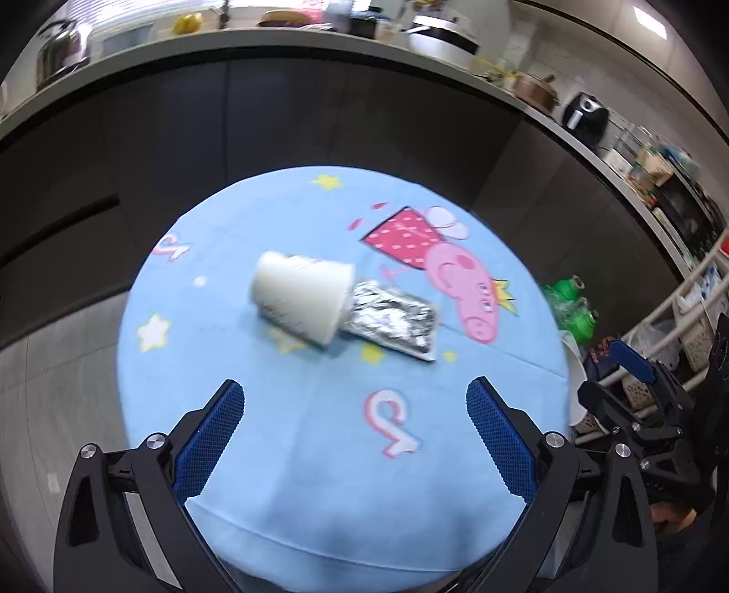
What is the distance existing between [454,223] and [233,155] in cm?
62.7

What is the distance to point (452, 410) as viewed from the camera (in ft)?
0.804

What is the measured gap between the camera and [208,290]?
25.3cm

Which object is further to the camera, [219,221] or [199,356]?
[219,221]

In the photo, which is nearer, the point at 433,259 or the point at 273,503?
the point at 273,503

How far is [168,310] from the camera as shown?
8.98 inches

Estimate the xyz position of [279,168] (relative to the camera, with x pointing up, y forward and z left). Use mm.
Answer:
(431, 774, 244)

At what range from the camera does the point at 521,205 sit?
1258mm

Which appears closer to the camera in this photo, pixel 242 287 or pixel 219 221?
pixel 242 287

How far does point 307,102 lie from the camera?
62.2 centimetres

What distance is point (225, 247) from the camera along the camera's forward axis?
0.288 m

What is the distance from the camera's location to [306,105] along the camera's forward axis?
0.628 meters

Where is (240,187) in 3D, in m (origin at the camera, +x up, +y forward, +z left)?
(0.172, 0.353, 0.170)

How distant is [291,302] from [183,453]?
0.169 metres

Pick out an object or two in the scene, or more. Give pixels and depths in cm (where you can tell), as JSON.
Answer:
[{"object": "white wire rack", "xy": [684, 319]}, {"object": "crumpled foil tray", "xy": [392, 319], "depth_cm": 27.4}, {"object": "white paper cup", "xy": [301, 299], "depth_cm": 22.5}, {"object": "round blue cartoon tablecloth", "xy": [319, 456], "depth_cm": 19.6}]

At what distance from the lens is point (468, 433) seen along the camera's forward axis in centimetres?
23.3

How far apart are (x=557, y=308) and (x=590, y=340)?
0.566 meters

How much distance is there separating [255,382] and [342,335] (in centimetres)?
9.2
